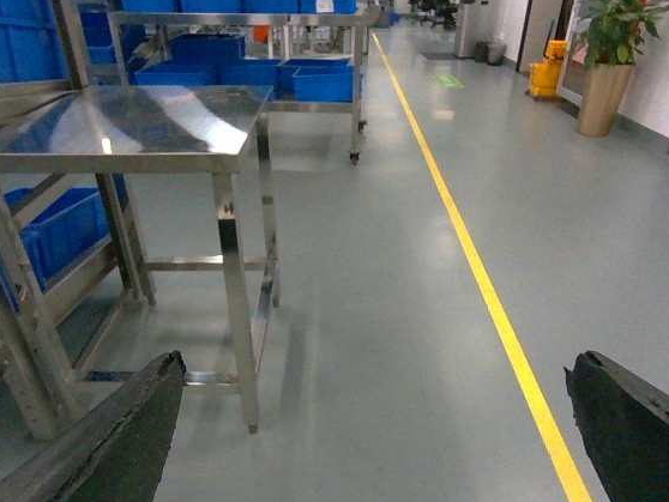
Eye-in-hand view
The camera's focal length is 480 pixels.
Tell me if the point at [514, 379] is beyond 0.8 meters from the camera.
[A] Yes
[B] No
[A] Yes
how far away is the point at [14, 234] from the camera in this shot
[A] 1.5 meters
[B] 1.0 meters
[B] 1.0 meters
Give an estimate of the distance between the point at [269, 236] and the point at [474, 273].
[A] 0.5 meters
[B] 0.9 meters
[B] 0.9 meters
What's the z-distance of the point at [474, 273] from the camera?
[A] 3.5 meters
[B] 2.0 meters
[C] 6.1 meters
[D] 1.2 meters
[B] 2.0 meters
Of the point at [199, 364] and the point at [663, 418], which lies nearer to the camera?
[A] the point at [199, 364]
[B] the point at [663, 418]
[B] the point at [663, 418]
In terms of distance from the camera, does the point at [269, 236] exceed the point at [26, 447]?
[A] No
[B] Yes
[B] Yes
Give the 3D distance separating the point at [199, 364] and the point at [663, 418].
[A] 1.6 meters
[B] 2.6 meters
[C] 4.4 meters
[A] 1.6 meters
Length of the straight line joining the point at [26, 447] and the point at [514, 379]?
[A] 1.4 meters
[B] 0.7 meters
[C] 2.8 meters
[A] 1.4 meters
